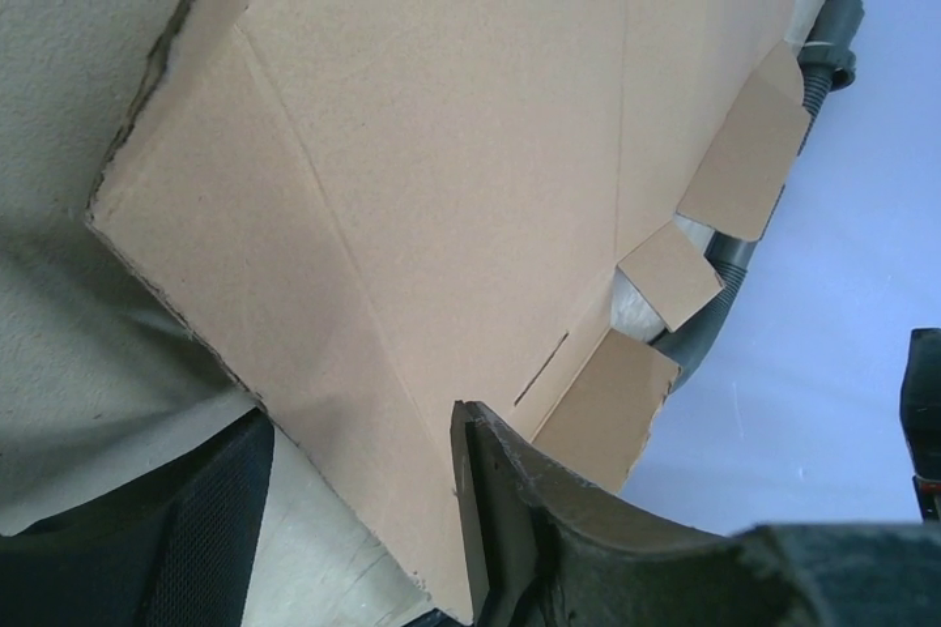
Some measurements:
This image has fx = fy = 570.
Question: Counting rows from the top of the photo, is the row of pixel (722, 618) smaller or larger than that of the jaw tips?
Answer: The row number is larger for pixel (722, 618).

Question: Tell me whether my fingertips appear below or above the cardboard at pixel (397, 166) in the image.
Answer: In the image, the fingertips are below the cardboard at pixel (397, 166).

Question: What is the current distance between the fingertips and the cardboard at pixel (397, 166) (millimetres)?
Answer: It measures 73 mm.

